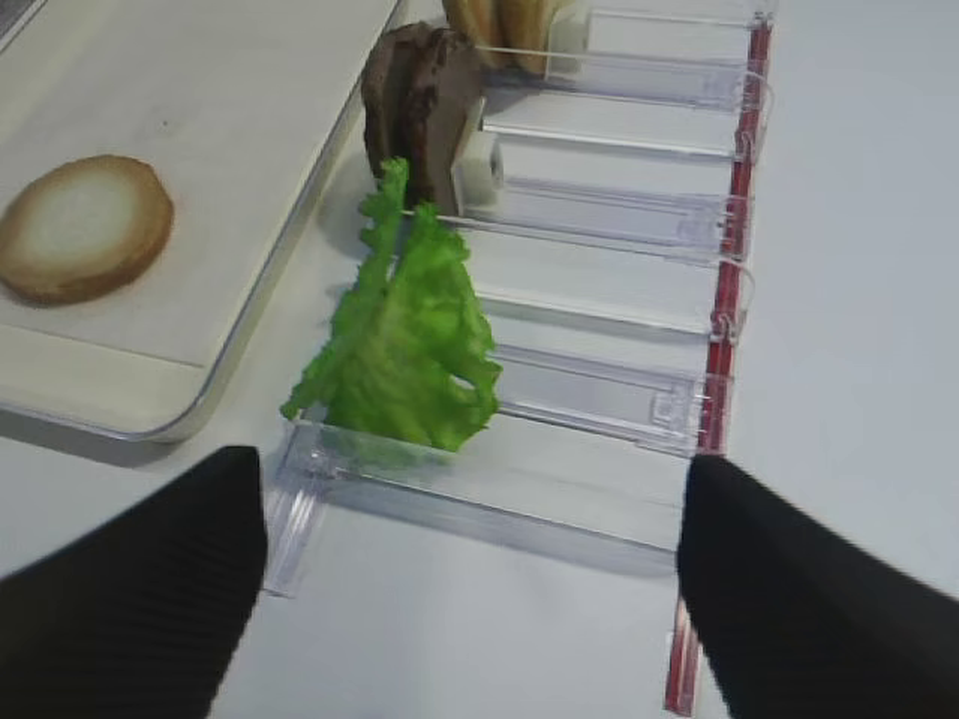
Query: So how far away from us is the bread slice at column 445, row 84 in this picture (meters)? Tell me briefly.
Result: Close to 0.333 m.
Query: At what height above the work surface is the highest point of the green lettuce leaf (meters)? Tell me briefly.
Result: Its top is 0.101 m up.
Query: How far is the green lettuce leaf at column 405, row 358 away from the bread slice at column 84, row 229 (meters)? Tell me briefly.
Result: Around 0.221 m.
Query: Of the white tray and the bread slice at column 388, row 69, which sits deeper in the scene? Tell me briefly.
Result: The white tray sits farther back.
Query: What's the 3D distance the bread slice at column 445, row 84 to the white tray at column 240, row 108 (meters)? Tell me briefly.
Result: Just about 0.185 m.
